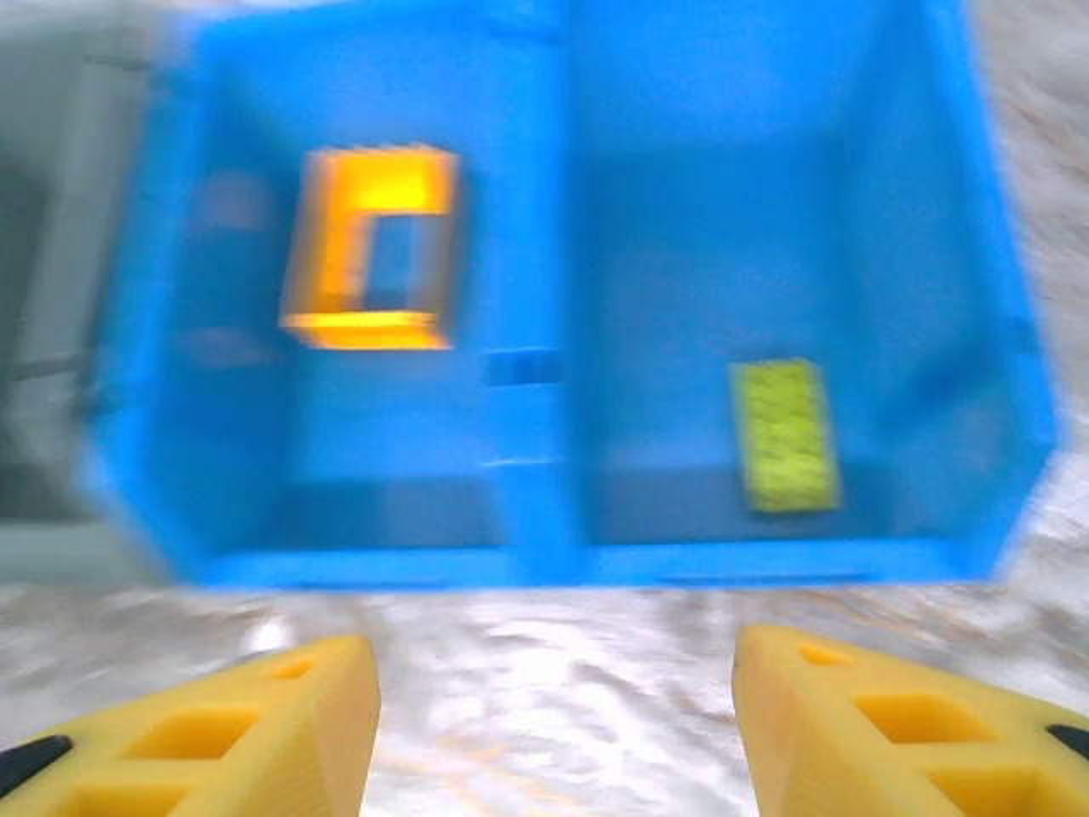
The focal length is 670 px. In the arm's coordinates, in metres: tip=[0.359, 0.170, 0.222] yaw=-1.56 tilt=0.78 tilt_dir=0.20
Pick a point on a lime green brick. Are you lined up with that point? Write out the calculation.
Lime green brick: pixel (785, 434)
Going straight down, the gripper lands at: (640, 638)
Error right in the image ≈ 0.067 m
Error up in the image ≈ 0.079 m
Image right, in the arm's axes = (cos(yaw), sin(yaw)) = (cos(-1.56), sin(-1.56)) = (0.011, -1.000)
Image up, in the arm's axes = (-sin(yaw), cos(yaw)) = (1.000, 0.011)
Move = error right * image right + error up * image up = 0.067 * (0.011, -1.000) + 0.079 * (1.000, 0.011) = (0.080, -0.066) m
New position = tip + move = (0.359, 0.170) + (0.080, -0.066) = (0.439, 0.104) m
Length of the move = sqrt(0.080^2 + (-0.066)^2) = 0.104 m
Lined up (within 0.02 m)? 0.104 >= 0.02, so no
